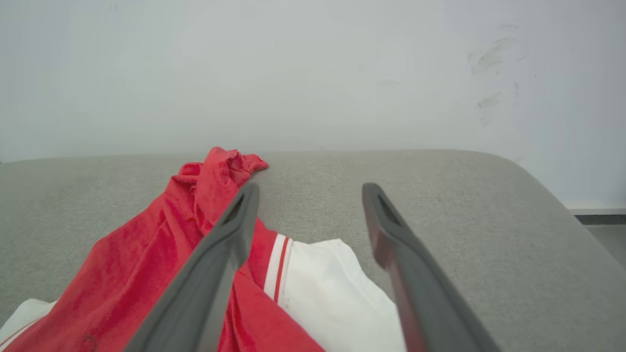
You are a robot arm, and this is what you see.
farther target (the point at <513, 154>, the point at <131, 270>):
the point at <513, 154>
farther target (the point at <161, 98>, the point at <505, 28>):
the point at <161, 98>
the point at <214, 78> observed depth:
561 mm
sensor-to-point at <66, 160> distance:
489 mm
